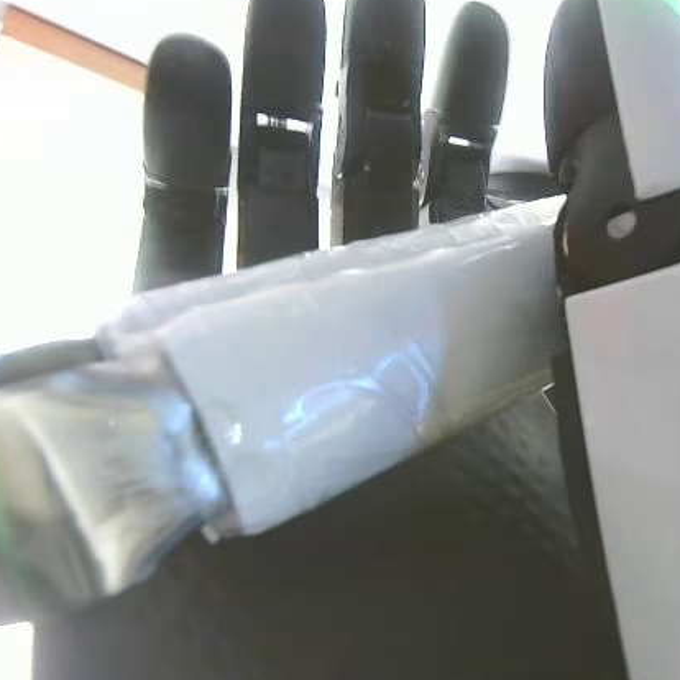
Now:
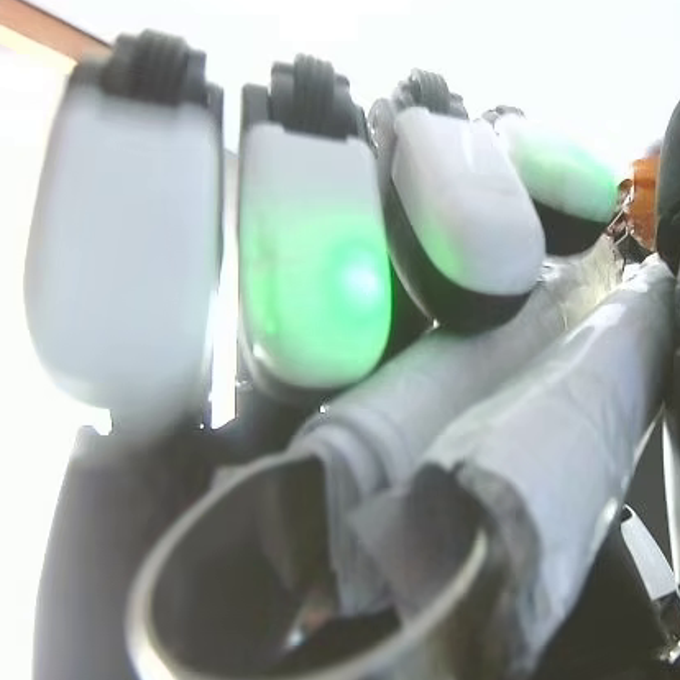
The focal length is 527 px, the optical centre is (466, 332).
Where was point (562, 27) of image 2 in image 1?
out of view
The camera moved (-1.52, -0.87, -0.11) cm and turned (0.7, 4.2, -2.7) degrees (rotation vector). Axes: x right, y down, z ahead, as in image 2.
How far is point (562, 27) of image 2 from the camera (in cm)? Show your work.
Same point in image 1: out of view, so can't triangulate
Depth ≈ 14.6 cm
